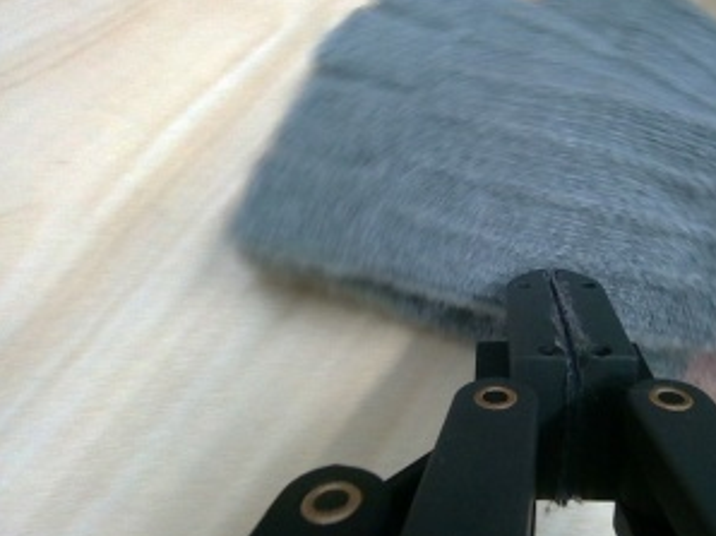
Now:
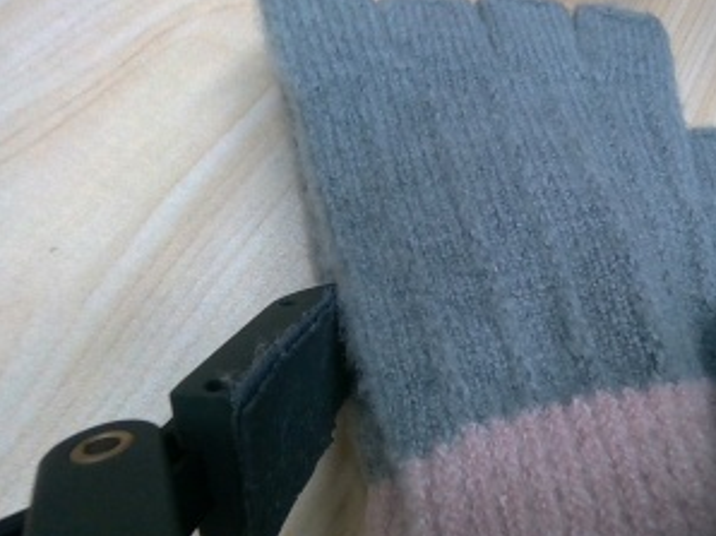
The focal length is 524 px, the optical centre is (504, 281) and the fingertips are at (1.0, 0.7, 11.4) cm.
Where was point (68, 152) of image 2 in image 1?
[80, 79]
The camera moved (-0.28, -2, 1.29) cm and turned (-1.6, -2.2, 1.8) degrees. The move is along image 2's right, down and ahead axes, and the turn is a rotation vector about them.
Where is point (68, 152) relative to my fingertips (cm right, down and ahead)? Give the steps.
Match in image 1: (80, 79)
Lens distortion: small
With the camera's turn undone = (80, 79) rotated by (1.6, 2.2, -1.8) degrees = (102, 81)
Shift in y = 81 - 152 = -71 px
Pixels from centre = 81 - 281 = -200 px
Depth = (focal length · move down - pixels from centre · move ahead) / shift = (524 · (-2) - (-200) · 1.29) / (-71) = (-1048 - (-258)) / (-71) = -790 / (-71) = 11.1 cm
Right of the camera ≈ -9.4 cm
Down from the camera ≈ -2.8 cm
From the fingertips = (right, down, depth) - fingertips = (-9.4, -2.8, 11.1) - (1.0, 0.7, 11.4) = (-10.4, -3.5, -0.3) cm
Between the fingers? no
